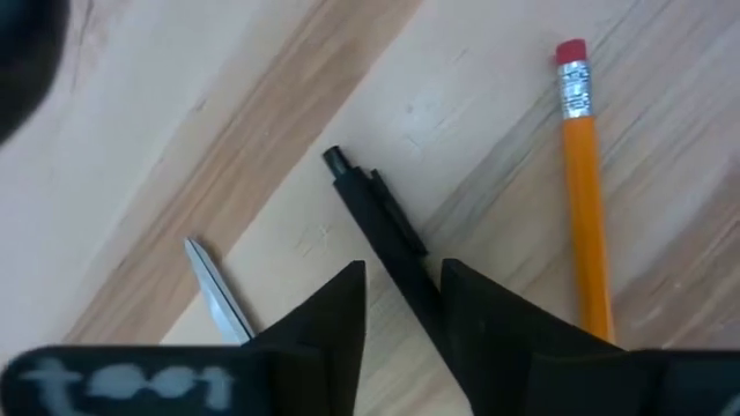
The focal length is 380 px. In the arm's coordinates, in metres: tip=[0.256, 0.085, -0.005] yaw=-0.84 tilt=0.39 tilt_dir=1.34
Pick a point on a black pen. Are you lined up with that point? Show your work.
Black pen: at (377, 214)
Going straight down, the gripper lands at: (407, 277)
Gap right in the image ≈ -0.008 m
Gap up in the image ≈ 0.018 m
Image right, in the arm's axes = (cos(yaw), sin(yaw)) = (cos(-0.84), sin(-0.84)) = (0.667, -0.745)
Image up, in the arm's axes = (-sin(yaw), cos(yaw)) = (0.745, 0.667)
Move = gap right * image right + gap up * image up = -0.008 * (0.667, -0.745) + 0.018 * (0.745, 0.667) = (0.008, 0.018) m
Goal = tip + move = (0.256, 0.085) + (0.008, 0.018) = (0.264, 0.103) m
Distance to move = sqrt(0.008^2 + 0.018^2) = 0.01970 m
Lined up (within 0.02 m)? 0.01970 < 0.02, so yes
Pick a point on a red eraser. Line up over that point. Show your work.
Red eraser: at (571, 52)
Going straight down, the gripper lands at: (407, 277)
Gap right in the image ≈ 0.042 m
Gap up in the image ≈ 0.059 m
Image right, in the arm's axes = (cos(yaw), sin(yaw)) = (cos(-0.84), sin(-0.84)) = (0.667, -0.745)
Image up, in the arm's axes = (-sin(yaw), cos(yaw)) = (0.745, 0.667)
Move = gap right * image right + gap up * image up = 0.042 * (0.667, -0.745) + 0.059 * (0.745, 0.667) = (0.072, 0.008) m
Goal = tip + move = (0.256, 0.085) + (0.072, 0.008) = (0.328, 0.093) m
Distance to move = sqrt(0.072^2 + 0.008^2) = 0.072 m
Lined up to begin with (within 0.02 m)? 0.072 >= 0.02, so no
